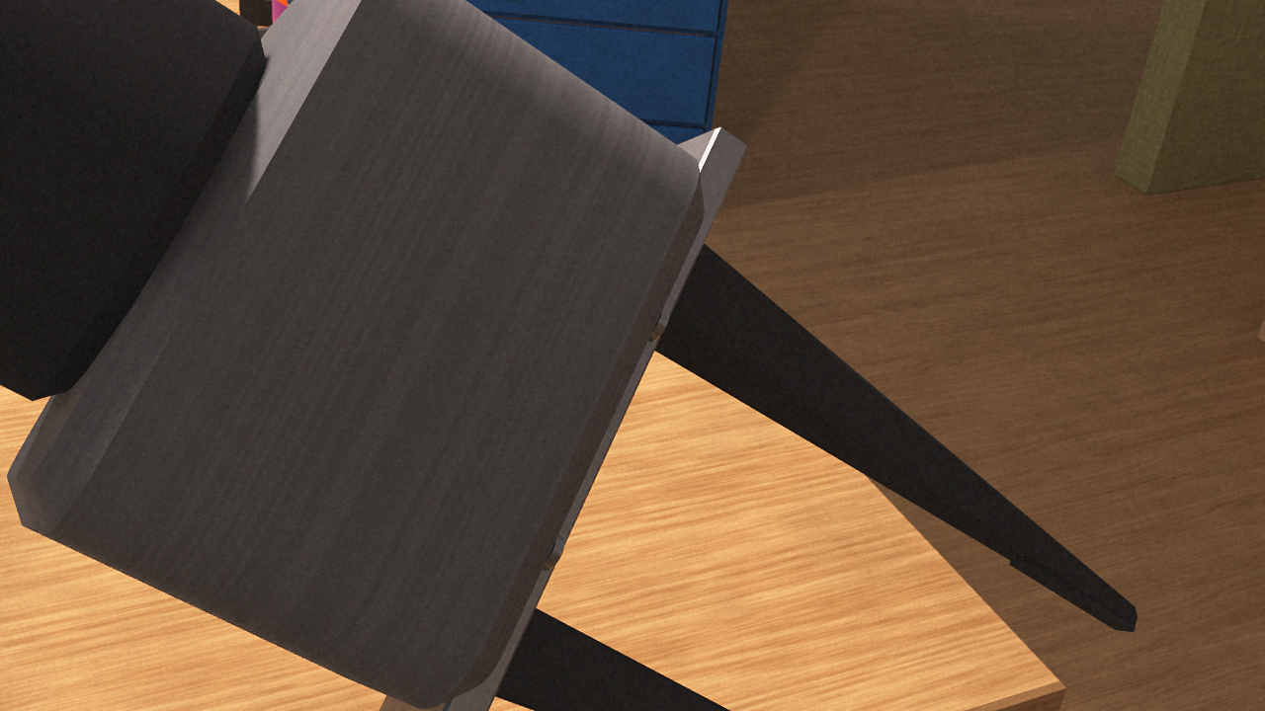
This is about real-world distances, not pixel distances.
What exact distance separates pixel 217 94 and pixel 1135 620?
0.180m

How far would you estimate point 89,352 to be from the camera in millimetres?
173

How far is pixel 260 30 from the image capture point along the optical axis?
0.739m

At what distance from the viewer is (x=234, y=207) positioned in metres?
0.171

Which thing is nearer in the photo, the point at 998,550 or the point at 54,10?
the point at 54,10

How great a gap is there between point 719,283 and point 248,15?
2.309 ft

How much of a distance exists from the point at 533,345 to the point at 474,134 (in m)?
0.027

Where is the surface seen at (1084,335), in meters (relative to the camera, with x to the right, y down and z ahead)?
(0.750, -0.034, 2.469)

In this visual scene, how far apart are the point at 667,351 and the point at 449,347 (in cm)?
5.7

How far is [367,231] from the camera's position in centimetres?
17.8

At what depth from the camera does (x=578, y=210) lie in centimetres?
19.1

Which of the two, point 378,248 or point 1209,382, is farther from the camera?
point 1209,382

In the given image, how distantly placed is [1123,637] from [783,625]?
1498 mm

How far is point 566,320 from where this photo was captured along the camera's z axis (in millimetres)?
189

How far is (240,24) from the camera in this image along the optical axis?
0.603 ft

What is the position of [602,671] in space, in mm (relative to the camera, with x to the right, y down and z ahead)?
(-4, 44, 206)

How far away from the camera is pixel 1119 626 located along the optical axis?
0.261 m

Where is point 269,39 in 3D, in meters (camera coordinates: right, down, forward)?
(-0.050, -0.044, 0.206)

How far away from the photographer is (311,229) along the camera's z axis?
0.175 metres

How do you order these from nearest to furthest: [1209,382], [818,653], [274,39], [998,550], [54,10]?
[54,10] → [274,39] → [998,550] → [818,653] → [1209,382]

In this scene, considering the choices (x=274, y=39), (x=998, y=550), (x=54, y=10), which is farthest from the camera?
(x=998, y=550)

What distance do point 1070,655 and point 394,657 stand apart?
1.745m
